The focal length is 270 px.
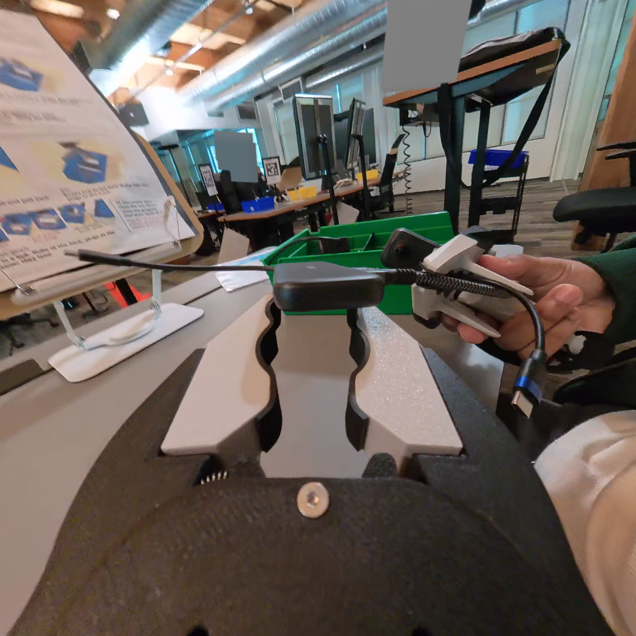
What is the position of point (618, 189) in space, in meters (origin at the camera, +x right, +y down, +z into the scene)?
(1.694, -0.724, 1.505)

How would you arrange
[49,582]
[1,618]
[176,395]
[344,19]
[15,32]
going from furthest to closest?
[344,19]
[15,32]
[1,618]
[176,395]
[49,582]

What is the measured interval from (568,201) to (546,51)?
0.81m

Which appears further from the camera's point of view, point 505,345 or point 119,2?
point 119,2

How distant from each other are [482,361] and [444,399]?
249mm

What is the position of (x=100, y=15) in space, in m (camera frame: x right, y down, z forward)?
(-2.992, -4.169, 3.676)

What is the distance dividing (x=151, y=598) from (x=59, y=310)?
48.9cm

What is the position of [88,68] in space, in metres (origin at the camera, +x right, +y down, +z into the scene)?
(-3.003, -3.264, 3.494)

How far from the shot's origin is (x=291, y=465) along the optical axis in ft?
0.71

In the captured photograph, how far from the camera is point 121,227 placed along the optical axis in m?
0.39

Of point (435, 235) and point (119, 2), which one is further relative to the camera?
point (119, 2)

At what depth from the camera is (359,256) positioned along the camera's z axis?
0.36 metres

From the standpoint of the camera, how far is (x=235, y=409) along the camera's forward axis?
72mm

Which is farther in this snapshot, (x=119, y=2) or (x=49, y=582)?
(x=119, y=2)

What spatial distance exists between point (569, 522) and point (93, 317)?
3729 millimetres

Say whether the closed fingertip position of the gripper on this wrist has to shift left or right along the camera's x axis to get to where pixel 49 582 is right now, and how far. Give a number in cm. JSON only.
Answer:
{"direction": "left", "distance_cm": 4.4}

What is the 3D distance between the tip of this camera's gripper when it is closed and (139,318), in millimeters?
540

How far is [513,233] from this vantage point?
245.4 centimetres

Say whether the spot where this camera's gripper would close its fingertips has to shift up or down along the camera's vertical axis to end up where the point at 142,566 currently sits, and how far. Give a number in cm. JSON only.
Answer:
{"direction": "down", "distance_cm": 5.4}

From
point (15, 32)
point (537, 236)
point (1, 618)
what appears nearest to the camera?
point (1, 618)

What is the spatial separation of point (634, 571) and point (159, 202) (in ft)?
2.05

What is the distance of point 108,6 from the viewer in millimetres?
3313

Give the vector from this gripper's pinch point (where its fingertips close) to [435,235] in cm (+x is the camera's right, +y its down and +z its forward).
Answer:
(22.0, -14.1, 34.6)

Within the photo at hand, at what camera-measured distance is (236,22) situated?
14.253 feet

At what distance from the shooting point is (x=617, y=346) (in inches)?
31.87

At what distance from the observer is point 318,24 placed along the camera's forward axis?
4.00 m

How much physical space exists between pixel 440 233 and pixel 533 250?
259.7cm
